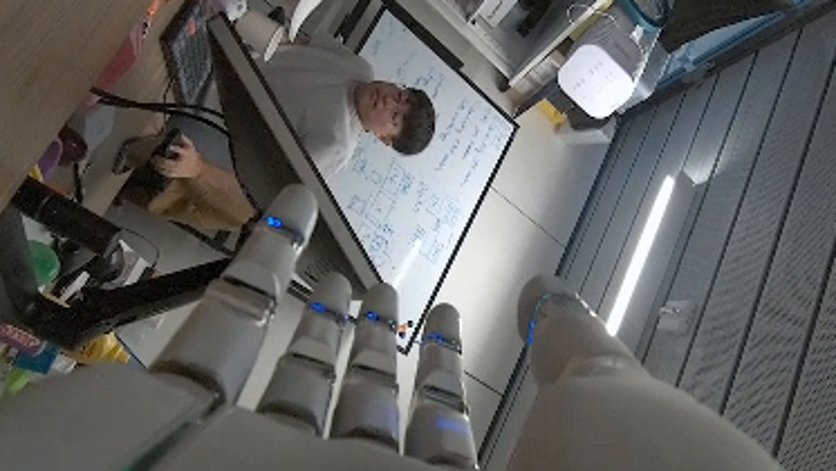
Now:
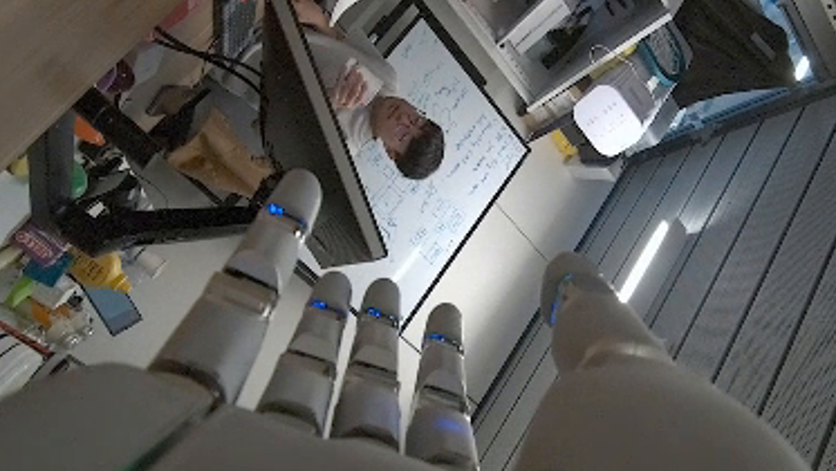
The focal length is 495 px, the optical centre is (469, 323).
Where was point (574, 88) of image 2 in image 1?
[556, 53]
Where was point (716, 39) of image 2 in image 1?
out of view
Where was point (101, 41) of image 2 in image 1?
[25, 124]
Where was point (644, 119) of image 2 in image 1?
[633, 73]
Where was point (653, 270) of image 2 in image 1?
[664, 229]
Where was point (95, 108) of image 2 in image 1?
[34, 202]
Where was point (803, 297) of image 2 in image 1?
[830, 235]
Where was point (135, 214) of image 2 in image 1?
[111, 292]
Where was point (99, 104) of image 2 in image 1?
[39, 195]
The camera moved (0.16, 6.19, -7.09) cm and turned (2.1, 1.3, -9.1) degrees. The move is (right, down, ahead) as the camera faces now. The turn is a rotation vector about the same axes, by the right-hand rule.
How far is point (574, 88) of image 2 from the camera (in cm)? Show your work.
Match in image 1: (556, 53)
Lens distortion: small, but non-square pixels can throw off triangulation
Depth by eye: about 228.9 cm
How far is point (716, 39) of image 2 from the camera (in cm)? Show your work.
Match in image 1: out of view, so can't triangulate
Depth by eye: about 227.0 cm
